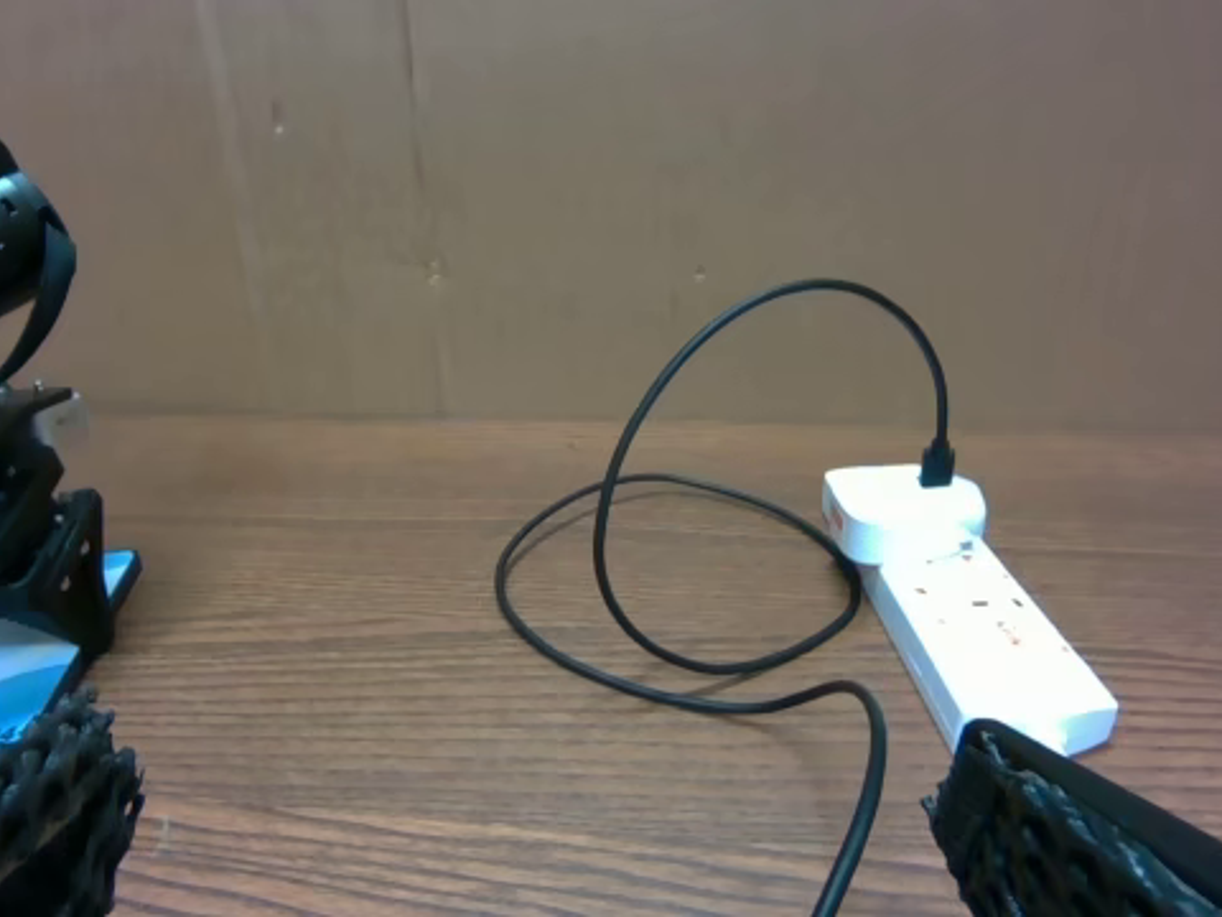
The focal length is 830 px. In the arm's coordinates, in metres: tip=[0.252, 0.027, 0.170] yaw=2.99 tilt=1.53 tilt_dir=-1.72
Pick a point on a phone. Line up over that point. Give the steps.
Phone: pixel (6, 666)
Spot straight below the gripper: below the image
Offset right in the image ≈ -0.262 m
Offset up in the image ≈ 0.228 m
Image right, in the arm's axes = (cos(yaw), sin(yaw)) = (cos(2.99), sin(2.99)) = (-0.989, 0.151)
Image up, in the arm's axes = (-sin(yaw), cos(yaw)) = (-0.151, -0.989)
Move = offset right * image right + offset up * image up = -0.262 * (-0.989, 0.151) + 0.228 * (-0.151, -0.989) = (0.225, -0.265) m
Target = tip + move = (0.252, 0.027) + (0.225, -0.265) = (0.477, -0.238) m
Length of the move = sqrt(0.225^2 + (-0.265)^2) = 0.348 m
Lined up to begin with (within 0.02 m)? 0.348 >= 0.02, so no
